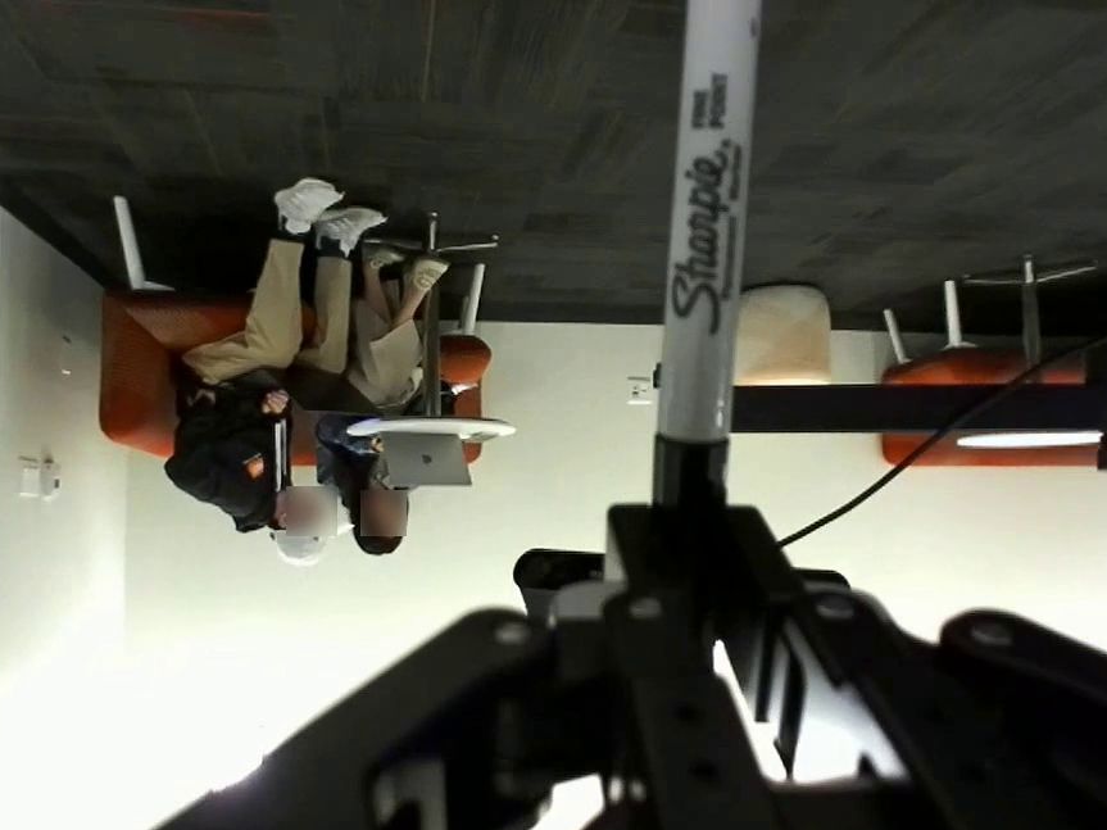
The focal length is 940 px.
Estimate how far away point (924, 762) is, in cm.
9.0
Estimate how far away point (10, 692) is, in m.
3.067
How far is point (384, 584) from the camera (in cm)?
439.9
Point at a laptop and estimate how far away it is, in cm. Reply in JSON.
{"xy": [426, 463], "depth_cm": 373.8}
